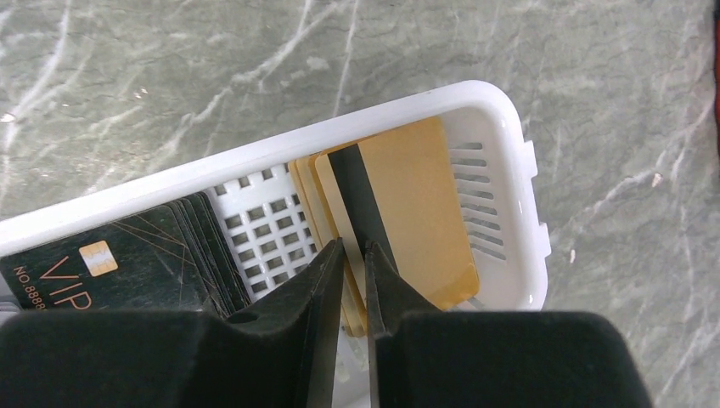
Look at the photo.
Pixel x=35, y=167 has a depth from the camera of 13 centimeters.
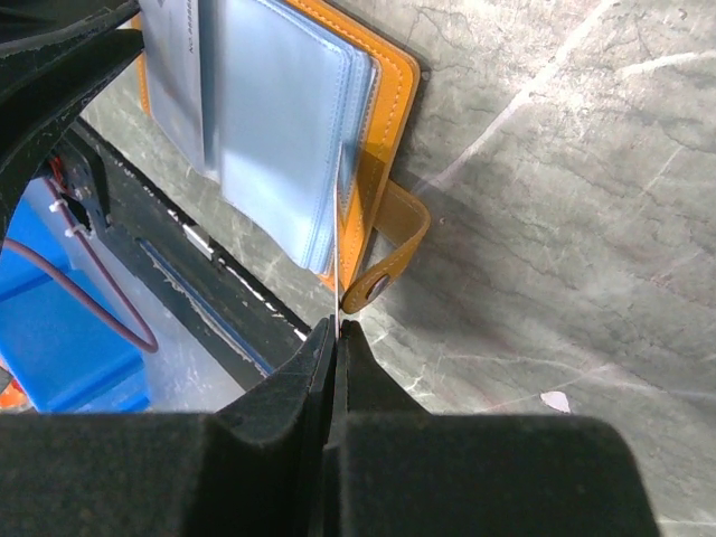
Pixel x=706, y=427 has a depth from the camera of 13 centimeters.
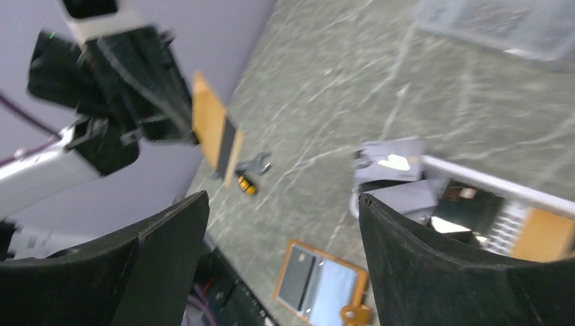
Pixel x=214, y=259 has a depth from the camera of 64 centimeters.
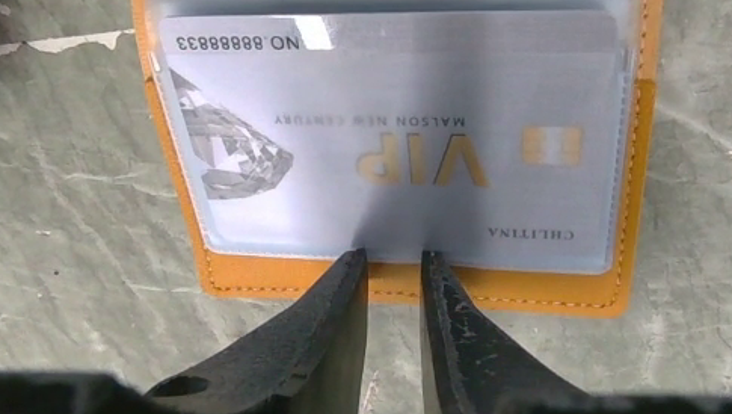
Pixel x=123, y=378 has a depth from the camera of 20 centimeters.
